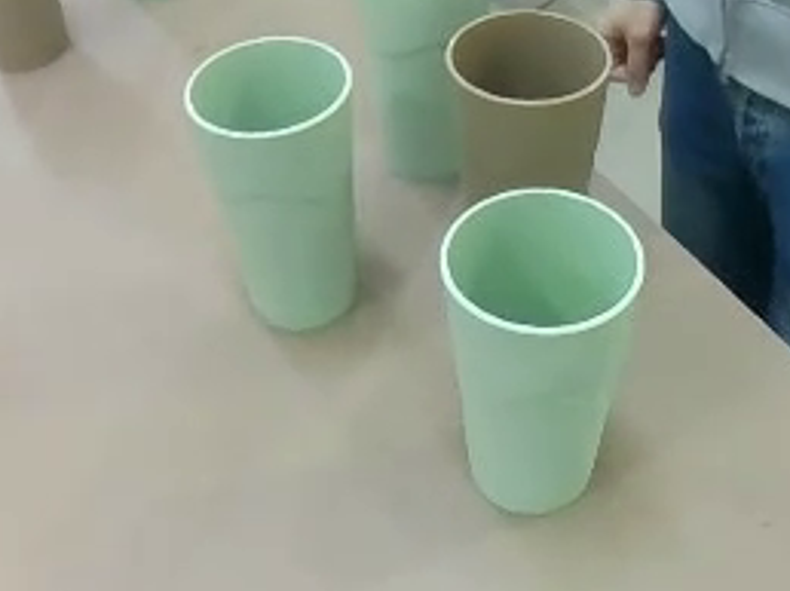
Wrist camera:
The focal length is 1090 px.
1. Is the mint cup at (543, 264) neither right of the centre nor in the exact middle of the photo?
no
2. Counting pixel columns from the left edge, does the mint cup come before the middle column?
no
